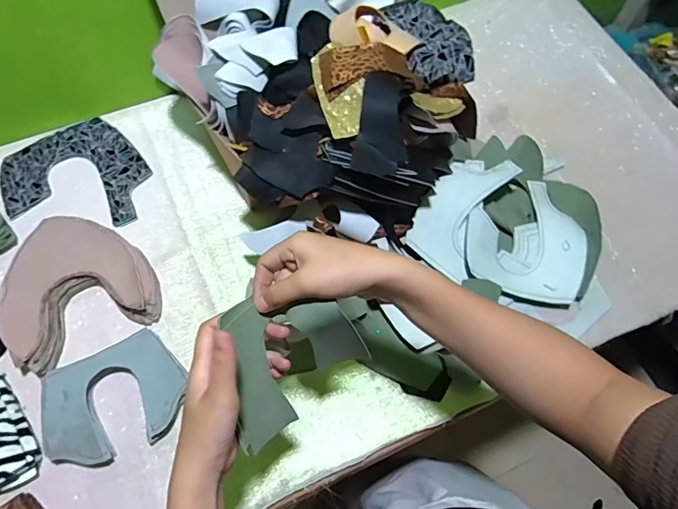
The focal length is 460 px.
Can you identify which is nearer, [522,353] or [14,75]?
[522,353]

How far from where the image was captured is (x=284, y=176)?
518 millimetres

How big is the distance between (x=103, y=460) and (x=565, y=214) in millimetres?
639

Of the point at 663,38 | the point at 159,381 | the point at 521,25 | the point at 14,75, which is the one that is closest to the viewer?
the point at 159,381

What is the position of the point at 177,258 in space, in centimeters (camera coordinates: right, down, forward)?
(-21.5, 0.6, 60.9)

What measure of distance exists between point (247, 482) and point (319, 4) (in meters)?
0.606

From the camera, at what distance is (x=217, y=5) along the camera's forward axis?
565mm

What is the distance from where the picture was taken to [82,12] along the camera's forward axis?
0.568 metres

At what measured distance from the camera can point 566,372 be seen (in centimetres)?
34.4

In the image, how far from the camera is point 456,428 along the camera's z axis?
116.4 centimetres

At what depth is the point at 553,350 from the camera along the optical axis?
1.153 ft

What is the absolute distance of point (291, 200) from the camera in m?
0.543

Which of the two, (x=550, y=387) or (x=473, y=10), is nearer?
(x=550, y=387)

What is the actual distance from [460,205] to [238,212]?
0.301m

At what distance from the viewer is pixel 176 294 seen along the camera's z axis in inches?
23.26

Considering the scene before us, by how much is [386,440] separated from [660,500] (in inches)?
11.59

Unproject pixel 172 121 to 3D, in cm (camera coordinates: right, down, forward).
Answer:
(-25.1, -20.0, 69.2)

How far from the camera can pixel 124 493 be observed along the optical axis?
50.7cm

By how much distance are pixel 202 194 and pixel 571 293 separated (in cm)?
51.0

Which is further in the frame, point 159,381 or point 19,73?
point 19,73

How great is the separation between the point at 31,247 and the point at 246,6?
40.3cm

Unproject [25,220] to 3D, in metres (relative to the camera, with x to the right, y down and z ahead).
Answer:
(-0.425, -0.046, 0.620)

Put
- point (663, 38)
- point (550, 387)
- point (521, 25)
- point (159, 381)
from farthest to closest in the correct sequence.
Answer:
point (663, 38)
point (521, 25)
point (159, 381)
point (550, 387)
